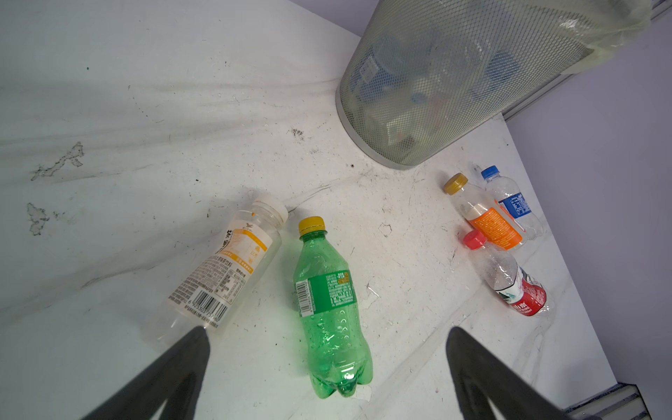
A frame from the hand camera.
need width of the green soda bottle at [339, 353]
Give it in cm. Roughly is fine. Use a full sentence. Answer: The green soda bottle at [339, 353] measures 6 centimetres across.
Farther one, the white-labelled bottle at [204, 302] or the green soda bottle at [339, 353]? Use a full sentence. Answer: As for the white-labelled bottle at [204, 302] and the green soda bottle at [339, 353], the farther away is the green soda bottle.
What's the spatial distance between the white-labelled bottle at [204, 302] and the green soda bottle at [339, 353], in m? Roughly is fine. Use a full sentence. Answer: The green soda bottle at [339, 353] lies at a distance from the white-labelled bottle at [204, 302] of about 0.12 metres.
